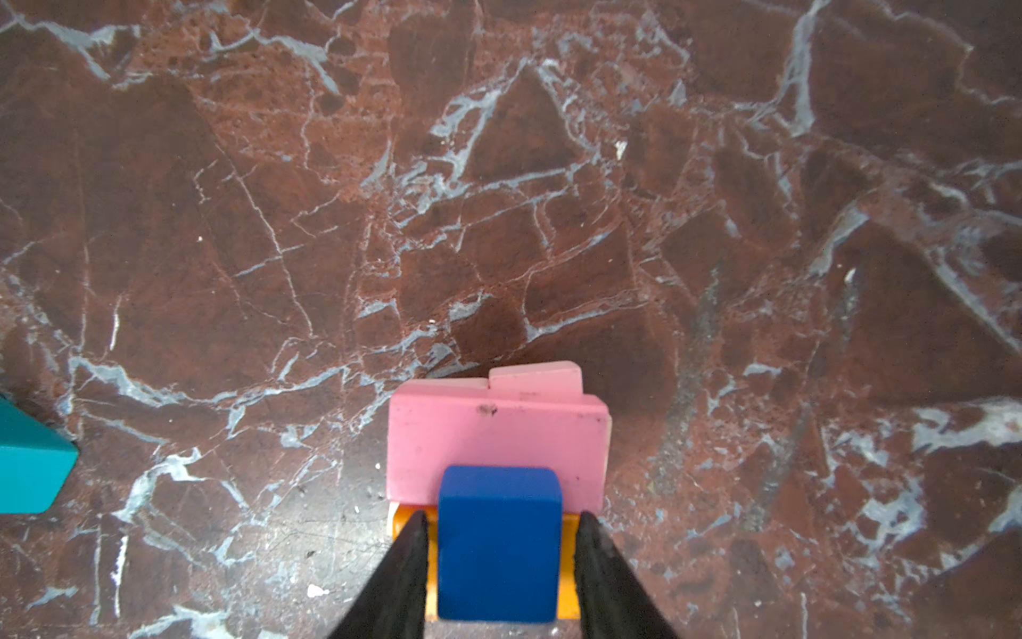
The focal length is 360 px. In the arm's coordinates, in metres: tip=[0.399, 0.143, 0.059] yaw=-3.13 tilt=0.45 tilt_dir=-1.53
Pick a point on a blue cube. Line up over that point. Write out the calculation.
Blue cube: at (498, 542)
Spot straight below the gripper: (494, 528)
Offset right in the image ~ 0.001 m
Offset up in the image ~ 0.002 m
Image right, in the arm's axes = (cos(yaw), sin(yaw)) = (cos(-3.13), sin(-3.13)) = (-1.000, -0.012)
Image up, in the arm's axes = (-sin(yaw), cos(yaw)) = (0.012, -1.000)
Move = offset right * image right + offset up * image up = 0.001 * (-1.000, -0.012) + 0.002 * (0.012, -1.000) = (-0.001, -0.002) m
New position = tip + move = (0.399, 0.143) + (-0.001, -0.002) = (0.398, 0.141) m
Length of the move = sqrt((-0.001)**2 + (-0.002)**2) = 0.002 m
Lined up before the move (within 0.02 m)? 0.002 < 0.02, so yes
